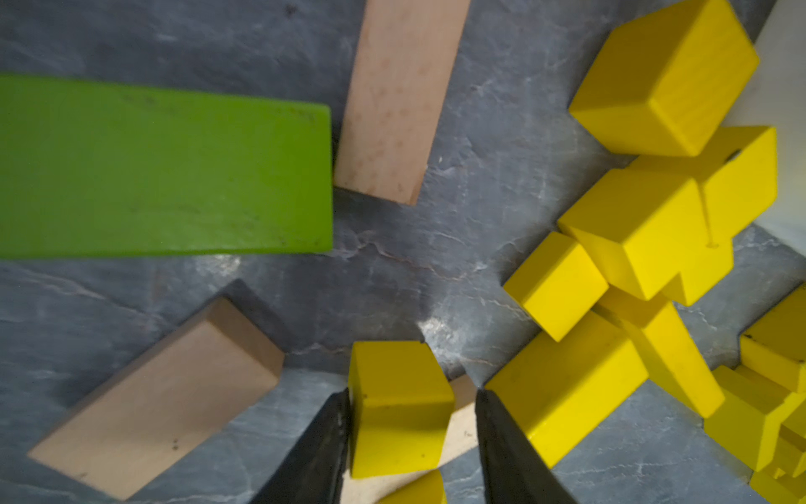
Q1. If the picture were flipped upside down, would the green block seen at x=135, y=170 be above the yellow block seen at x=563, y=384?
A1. no

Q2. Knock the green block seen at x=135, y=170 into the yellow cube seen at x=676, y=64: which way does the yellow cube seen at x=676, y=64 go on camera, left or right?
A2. right

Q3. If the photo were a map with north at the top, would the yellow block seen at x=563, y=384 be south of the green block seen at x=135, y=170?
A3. yes

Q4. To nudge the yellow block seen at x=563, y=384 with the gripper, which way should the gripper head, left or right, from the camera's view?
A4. right

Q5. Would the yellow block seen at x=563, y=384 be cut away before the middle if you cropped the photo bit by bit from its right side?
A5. yes

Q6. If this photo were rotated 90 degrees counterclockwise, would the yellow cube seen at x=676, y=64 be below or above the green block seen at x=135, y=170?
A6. above

